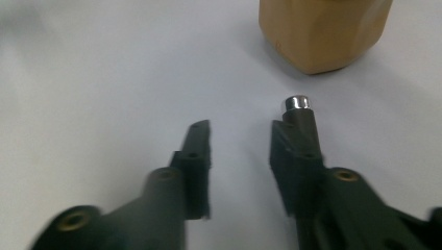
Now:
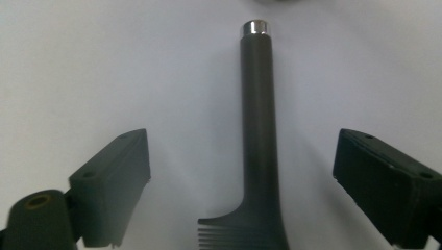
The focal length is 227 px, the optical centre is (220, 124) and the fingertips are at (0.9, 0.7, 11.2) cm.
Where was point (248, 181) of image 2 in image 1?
out of view
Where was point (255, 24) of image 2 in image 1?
[298, 100]
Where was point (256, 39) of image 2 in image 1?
[300, 113]
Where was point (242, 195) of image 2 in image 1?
out of view
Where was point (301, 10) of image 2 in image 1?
[337, 87]
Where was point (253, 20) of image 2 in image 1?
[295, 96]
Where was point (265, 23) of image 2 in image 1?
[306, 98]
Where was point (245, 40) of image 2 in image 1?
[289, 114]
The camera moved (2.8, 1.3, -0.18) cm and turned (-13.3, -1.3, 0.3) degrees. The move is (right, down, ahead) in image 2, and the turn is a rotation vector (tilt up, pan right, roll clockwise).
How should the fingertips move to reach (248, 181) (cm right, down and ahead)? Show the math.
Same point in image 1: out of view, so can't triangulate
Depth by eye ≈ 10.0 cm
Right of the camera = (x - centre x) * depth / focal length = (248 - 220) * 10.0 / 227 = 1.2 cm
Down from the camera = (y - centre y) * depth / focal length = (181 - 124) * 10.0 / 227 = 2.5 cm
Offset = (right, down, depth) - fingertips = (1.2, 2.5, 10.0) - (0.9, 0.7, 11.2) = (0.3, 1.8, -1.2) cm
Between the fingers? maybe
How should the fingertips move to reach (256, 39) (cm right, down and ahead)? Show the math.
Same point in image 1: (300, 113)
Lens distortion: small
With the camera's turn undone = (300, 113) rotated by (13.3, 1.3, -0.3) degrees = (309, 58)
Disparity in x = 309 - 256 = 53 px
Pixels from centre = 309 - 220 = 89 px
Depth = (focal length * move right - pixels from centre * move ahead) / disparity = (227 * 2.8 - 89 * (-0.18)) / 53 = (635.6 - (-16.02)) / 53 = 651.62 / 53 = 12.3 cm
Right of the camera = (x - centre x) * depth / focal length = (256 - 220) * 12.3 / 227 = 2.0 cm
Down from the camera = (y - centre y) * depth / focal length = (39 - 124) * 12.3 / 227 = -4.6 cm
Offset = (right, down, depth) - fingertips = (2.0, -4.6, 12.3) - (0.9, 0.7, 11.2) = (1.1, -5.3, 1.1) cm
Between the fingers? no
